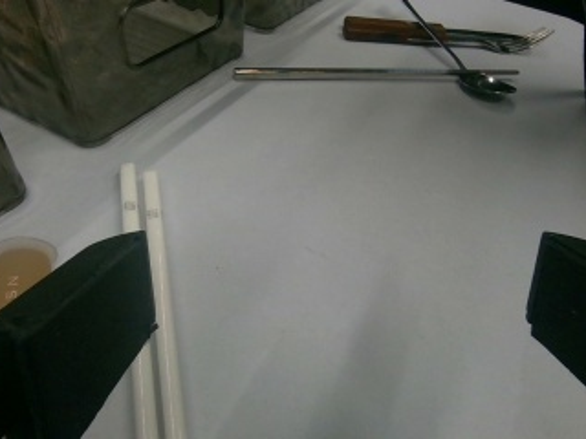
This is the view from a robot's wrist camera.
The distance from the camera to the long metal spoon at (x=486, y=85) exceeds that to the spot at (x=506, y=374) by 14.6 cm.
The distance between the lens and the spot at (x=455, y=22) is 40.6 cm.
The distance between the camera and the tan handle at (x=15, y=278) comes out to 13.9 cm.
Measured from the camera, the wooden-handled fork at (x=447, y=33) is 36.5 cm away.
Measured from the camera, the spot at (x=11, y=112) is 22.3 cm away.
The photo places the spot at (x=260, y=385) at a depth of 14.0 cm.
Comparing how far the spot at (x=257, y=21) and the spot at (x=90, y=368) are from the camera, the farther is the spot at (x=257, y=21).
